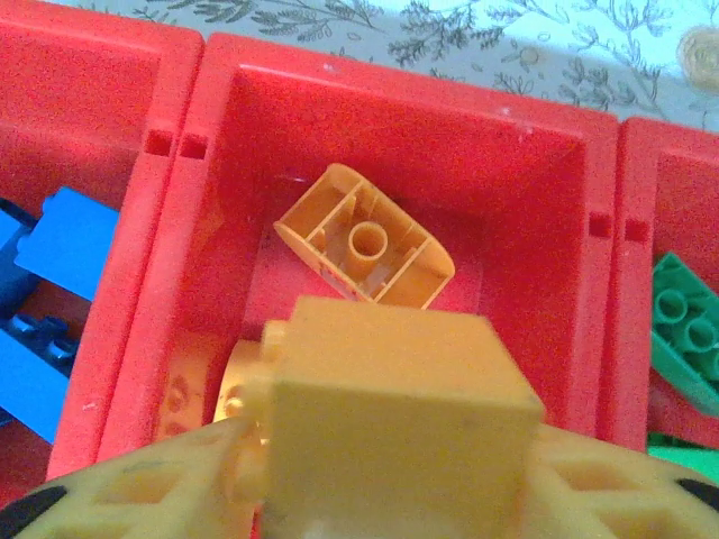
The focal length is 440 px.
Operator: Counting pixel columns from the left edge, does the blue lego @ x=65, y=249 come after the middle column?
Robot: no
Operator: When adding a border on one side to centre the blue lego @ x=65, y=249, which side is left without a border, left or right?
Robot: right
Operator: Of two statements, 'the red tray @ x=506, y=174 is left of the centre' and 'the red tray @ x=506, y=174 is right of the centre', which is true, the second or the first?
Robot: the second
